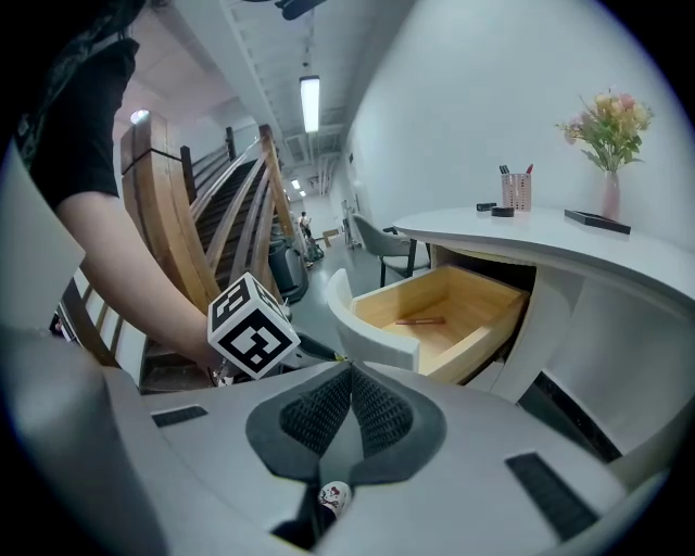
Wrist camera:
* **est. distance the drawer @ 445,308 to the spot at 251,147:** 2103 mm
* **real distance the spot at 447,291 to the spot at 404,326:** 167 mm
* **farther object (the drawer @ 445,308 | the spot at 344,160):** The spot at 344,160
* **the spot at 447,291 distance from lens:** 424 mm
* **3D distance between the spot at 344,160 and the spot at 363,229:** 3208 mm
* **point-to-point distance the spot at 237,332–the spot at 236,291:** 52 mm
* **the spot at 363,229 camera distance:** 1020 mm
